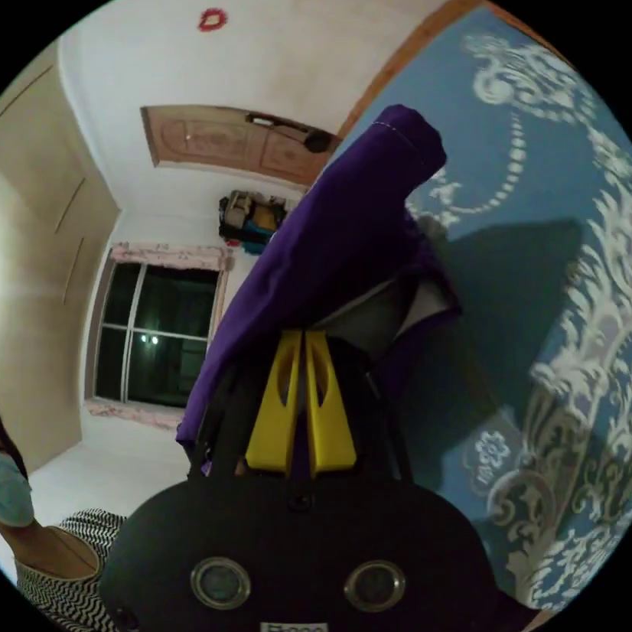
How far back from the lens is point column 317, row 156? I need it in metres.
The depth is 2.298 m.
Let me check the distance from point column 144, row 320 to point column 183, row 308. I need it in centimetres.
Roughly 73.3 cm in a straight line.
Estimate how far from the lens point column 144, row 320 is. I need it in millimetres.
2872 mm, roughly.
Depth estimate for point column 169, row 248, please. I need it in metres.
Maybe 2.909 m.
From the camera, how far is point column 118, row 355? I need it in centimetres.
Around 258.8 cm.
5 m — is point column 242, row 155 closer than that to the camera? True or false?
True
